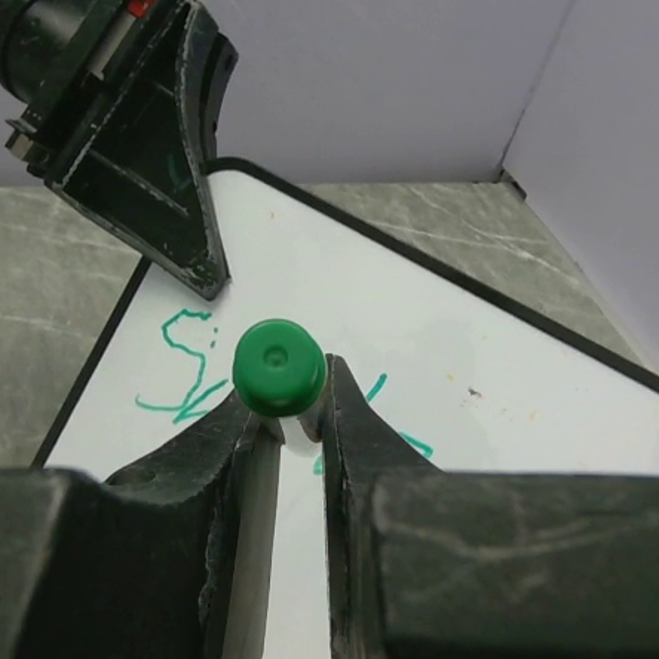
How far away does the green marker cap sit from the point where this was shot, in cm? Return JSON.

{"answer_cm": 9.3}

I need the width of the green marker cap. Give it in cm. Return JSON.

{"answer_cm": 1.5}

